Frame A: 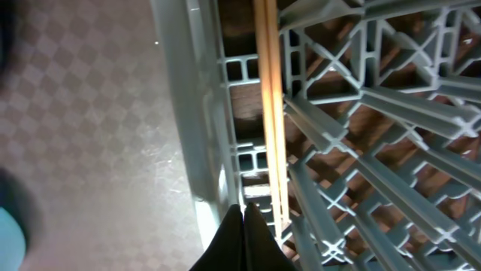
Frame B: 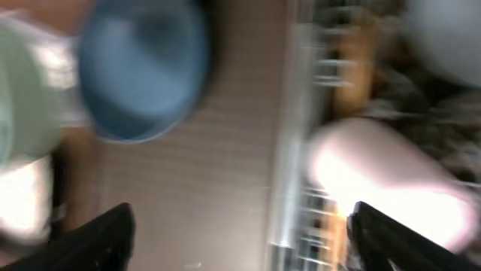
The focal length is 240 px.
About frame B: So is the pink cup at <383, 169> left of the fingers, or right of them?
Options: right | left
right
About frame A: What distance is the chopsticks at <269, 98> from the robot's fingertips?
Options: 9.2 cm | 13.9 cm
9.2 cm
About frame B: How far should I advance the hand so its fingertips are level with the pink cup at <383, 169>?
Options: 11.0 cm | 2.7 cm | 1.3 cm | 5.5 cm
5.5 cm
